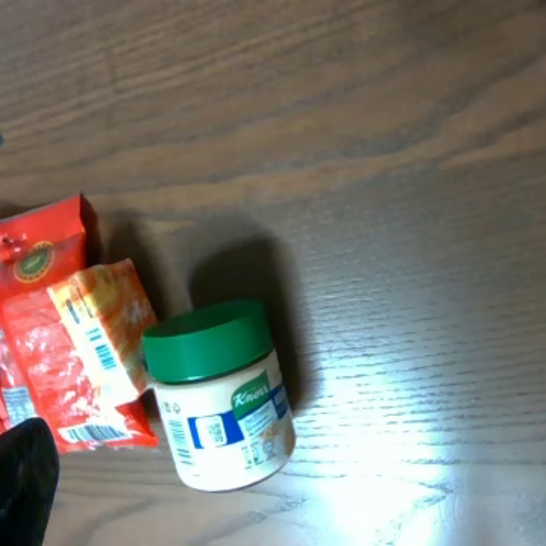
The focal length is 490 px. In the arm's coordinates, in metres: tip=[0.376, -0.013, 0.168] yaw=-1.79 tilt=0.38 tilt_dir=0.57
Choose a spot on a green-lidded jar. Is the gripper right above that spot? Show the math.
Green-lidded jar: pixel (210, 351)
Going straight down, the gripper lands at: (383, 283)
Gap right in the picture ≈ -0.074 m
Gap up in the picture ≈ -0.026 m
Picture right, in the arm's axes = (cos(yaw), sin(yaw)) = (cos(-1.79), sin(-1.79)) = (-0.217, -0.976)
Picture up, in the arm's axes = (-sin(yaw), cos(yaw)) = (0.976, -0.217)
Move = gap right × picture right + gap up × picture up = -0.074 × (-0.217, -0.976) + (-0.026) × (0.976, -0.217) = (-0.009, 0.078) m
Target = tip + move = (0.376, -0.013) + (-0.009, 0.078) = (0.367, 0.065) m
Distance to move = √((-0.009)² + 0.078²) = 0.079 m
Lined up (within 0.02 m)? 0.079 ≥ 0.02, so no
